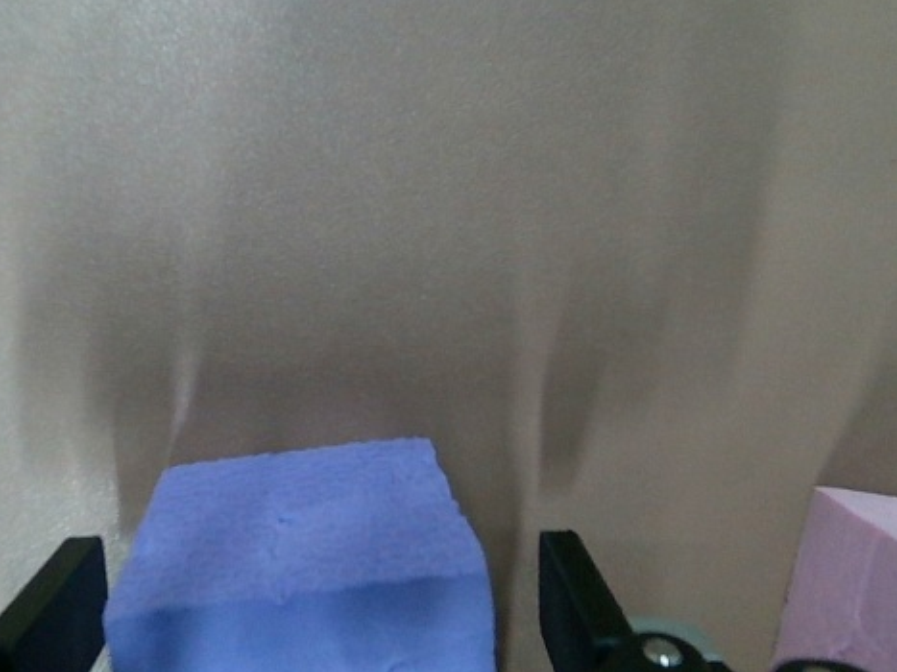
The distance separating the purple block seen at (302, 590) from the fingertips is 6.3cm.
